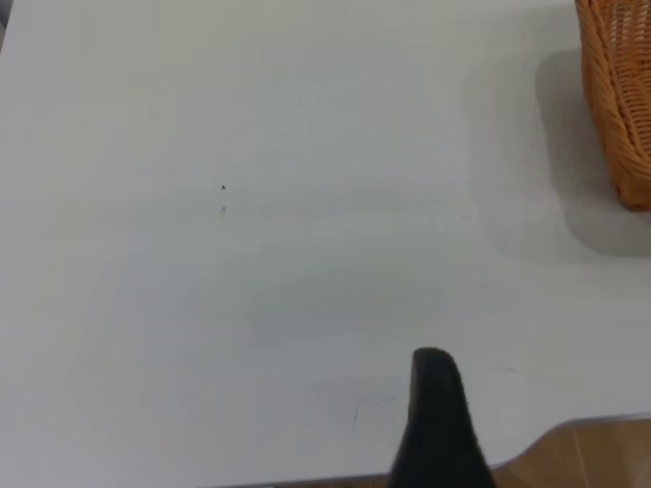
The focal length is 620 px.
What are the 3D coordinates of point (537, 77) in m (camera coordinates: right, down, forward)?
(0.183, -0.155, 0.561)

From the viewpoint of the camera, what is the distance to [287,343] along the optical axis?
43.8 centimetres

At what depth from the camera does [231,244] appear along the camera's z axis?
480mm

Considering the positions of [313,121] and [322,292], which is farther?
[313,121]

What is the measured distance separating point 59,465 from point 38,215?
201 millimetres

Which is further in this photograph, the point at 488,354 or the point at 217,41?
the point at 217,41

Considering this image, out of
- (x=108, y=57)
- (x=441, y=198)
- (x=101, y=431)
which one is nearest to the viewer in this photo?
(x=101, y=431)

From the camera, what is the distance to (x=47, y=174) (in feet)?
1.700

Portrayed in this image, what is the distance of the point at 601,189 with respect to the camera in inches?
19.61

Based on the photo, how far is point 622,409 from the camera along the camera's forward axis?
41.2 centimetres

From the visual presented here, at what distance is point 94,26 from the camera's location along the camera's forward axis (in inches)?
24.01

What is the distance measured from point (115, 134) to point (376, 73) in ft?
0.778

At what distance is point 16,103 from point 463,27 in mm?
415

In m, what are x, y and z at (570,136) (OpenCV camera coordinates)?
(0.199, -0.096, 0.526)

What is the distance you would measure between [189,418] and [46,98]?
1.088ft

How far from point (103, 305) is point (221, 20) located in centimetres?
31.1

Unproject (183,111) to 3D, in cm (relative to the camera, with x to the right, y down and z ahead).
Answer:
(-13.1, -12.3, 55.0)

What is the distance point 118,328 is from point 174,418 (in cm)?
8.0

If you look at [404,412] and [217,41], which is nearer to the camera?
[404,412]

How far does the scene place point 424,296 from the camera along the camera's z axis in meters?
0.454

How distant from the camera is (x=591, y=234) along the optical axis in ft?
1.566

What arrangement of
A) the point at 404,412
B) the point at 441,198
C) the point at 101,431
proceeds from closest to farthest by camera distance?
the point at 404,412 → the point at 101,431 → the point at 441,198

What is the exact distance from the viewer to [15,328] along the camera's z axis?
44.8 cm
